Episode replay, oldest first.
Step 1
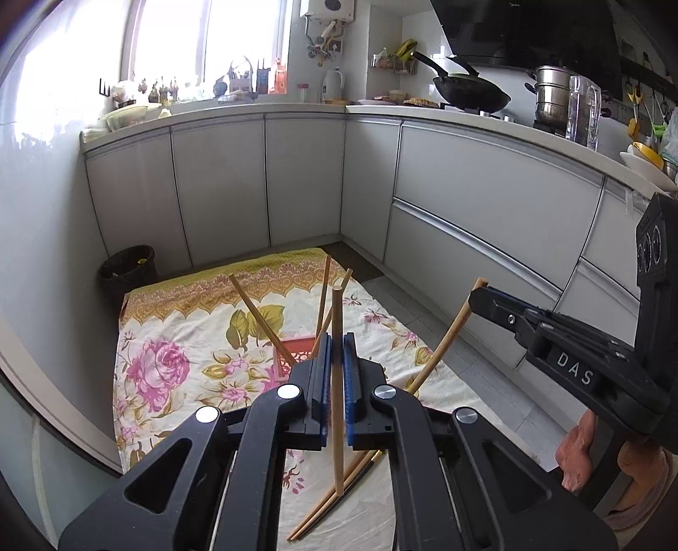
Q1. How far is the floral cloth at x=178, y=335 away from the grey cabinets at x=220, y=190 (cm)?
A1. Just about 74.4 centimetres.

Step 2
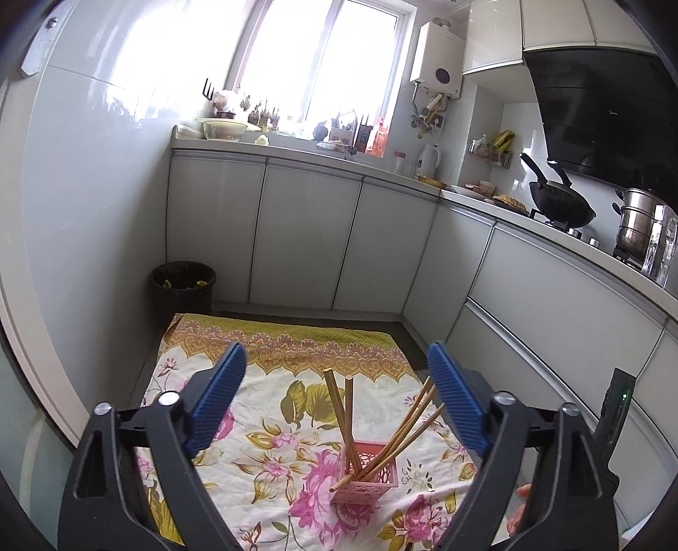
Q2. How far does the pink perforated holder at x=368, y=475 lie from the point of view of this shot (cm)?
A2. Around 29.4 centimetres.

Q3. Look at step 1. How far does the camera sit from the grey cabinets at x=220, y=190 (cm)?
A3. The grey cabinets at x=220, y=190 sits about 100.2 centimetres away.

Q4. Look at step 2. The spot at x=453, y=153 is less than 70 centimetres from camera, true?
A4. no

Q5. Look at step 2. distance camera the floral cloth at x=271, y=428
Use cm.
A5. It's 40.0 centimetres away.

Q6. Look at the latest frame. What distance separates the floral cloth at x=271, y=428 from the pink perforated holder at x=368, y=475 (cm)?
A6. It's about 19.3 centimetres.

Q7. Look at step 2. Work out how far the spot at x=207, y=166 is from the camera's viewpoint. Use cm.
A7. I'd say 86.1 centimetres.

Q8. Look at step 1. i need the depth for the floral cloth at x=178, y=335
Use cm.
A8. Roughly 47.2 centimetres from the viewpoint.

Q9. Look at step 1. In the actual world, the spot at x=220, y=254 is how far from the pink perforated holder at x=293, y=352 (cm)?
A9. Roughly 94.1 centimetres in a straight line.

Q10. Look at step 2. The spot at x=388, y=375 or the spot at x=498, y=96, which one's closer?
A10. It's the spot at x=388, y=375.

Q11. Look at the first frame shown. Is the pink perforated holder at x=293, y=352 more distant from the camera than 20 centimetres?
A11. yes

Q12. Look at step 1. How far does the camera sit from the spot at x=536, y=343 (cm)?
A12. 9.0 centimetres or so.

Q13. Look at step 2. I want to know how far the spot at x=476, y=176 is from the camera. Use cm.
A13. It's roughly 141.4 centimetres from the lens.

